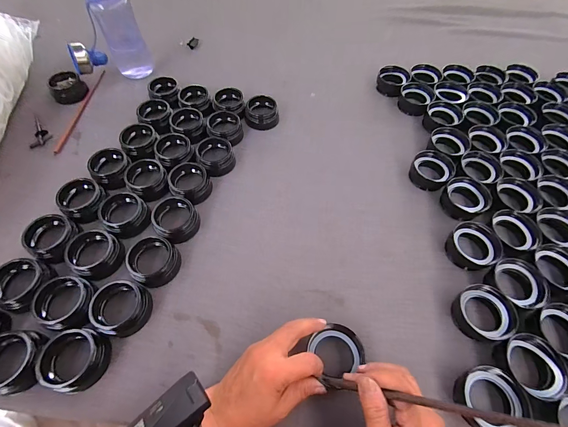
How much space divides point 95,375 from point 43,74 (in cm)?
65.1

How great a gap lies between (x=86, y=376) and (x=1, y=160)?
42.0 cm

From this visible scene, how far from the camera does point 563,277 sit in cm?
42.6

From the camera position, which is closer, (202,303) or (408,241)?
(202,303)

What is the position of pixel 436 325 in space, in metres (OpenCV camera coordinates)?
(0.205, 0.150, 0.387)

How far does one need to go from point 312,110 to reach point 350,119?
82 mm

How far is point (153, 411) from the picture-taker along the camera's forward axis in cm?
25.4

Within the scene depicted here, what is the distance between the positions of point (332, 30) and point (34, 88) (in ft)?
2.475

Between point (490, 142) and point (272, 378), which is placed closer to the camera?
point (272, 378)

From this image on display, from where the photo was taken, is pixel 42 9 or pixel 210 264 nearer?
pixel 210 264

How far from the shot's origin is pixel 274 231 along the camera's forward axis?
0.461m

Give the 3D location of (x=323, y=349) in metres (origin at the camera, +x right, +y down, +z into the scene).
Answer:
(0.051, 0.174, 0.370)

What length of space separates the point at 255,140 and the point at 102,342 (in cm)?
39.9

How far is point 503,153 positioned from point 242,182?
18.15 inches

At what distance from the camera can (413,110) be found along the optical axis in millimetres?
608

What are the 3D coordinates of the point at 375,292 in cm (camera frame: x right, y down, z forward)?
(12.9, 11.2, 40.9)

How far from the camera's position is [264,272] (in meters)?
0.420

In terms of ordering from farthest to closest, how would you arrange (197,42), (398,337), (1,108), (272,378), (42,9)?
(42,9), (197,42), (1,108), (398,337), (272,378)

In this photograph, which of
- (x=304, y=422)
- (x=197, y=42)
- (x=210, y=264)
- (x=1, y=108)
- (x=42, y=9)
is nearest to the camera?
(x=304, y=422)

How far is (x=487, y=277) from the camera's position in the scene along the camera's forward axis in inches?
16.44

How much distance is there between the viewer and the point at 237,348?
0.364 m

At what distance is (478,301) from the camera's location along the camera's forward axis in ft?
1.345

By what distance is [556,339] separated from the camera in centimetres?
39.1
